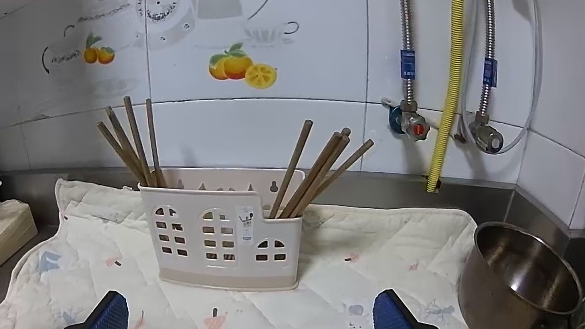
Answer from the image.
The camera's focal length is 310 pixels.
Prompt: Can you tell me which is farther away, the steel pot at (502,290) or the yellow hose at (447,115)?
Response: I think the yellow hose.

